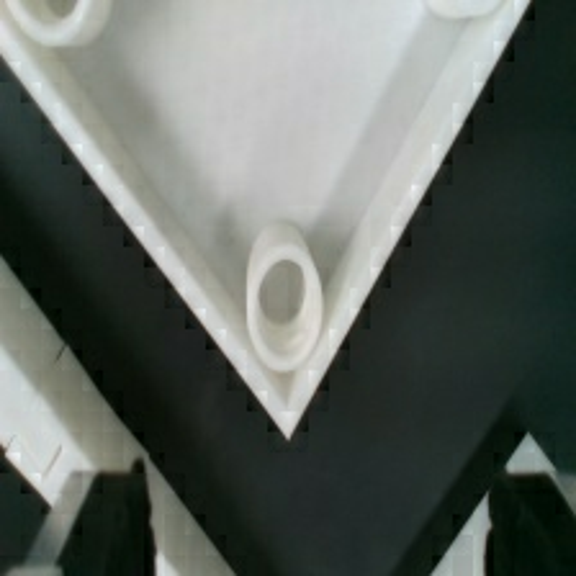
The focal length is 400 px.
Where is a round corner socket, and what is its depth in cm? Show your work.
Pixel: (284, 345)
Edges: (248, 297), (322, 297)
Apparent size = 322 - 248 = 74 px
Real size ≈ 3.2 cm
Distance = focal length · real size / apparent size = 400 · 3.2 / 74 = 17.3 cm
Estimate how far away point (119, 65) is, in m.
0.175
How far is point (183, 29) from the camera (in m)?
0.175
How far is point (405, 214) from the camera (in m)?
0.173
